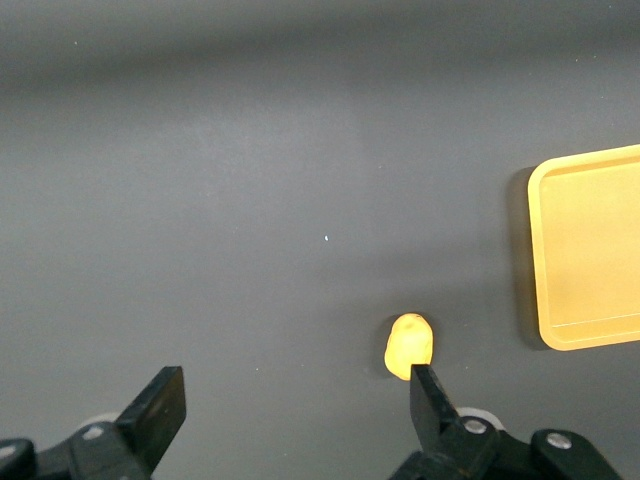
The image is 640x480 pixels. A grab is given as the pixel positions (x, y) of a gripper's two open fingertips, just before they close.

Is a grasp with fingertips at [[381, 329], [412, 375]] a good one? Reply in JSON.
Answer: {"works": true}

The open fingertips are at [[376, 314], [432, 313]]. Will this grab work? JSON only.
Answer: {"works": false, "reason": "slips"}

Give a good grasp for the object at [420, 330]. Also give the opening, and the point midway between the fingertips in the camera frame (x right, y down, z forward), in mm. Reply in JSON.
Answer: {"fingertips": [[381, 339], [436, 350]], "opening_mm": 79, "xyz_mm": [120, 140, 540]}

